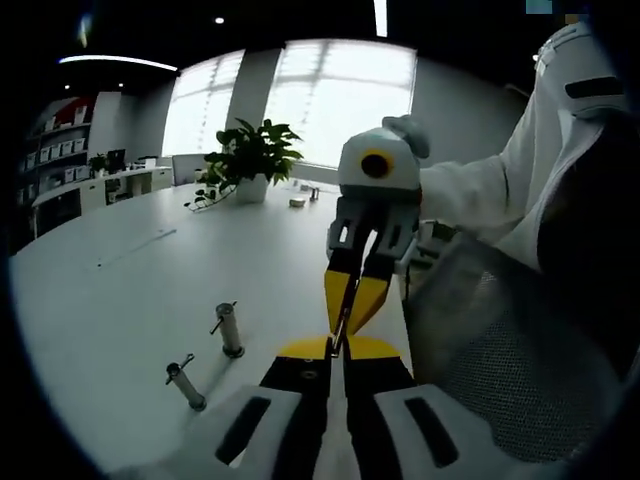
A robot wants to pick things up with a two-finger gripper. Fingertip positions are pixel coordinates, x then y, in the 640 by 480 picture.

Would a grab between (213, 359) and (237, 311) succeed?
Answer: Yes

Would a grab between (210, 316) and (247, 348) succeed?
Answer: Yes

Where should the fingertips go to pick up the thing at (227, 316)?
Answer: [[210, 322], [247, 339]]

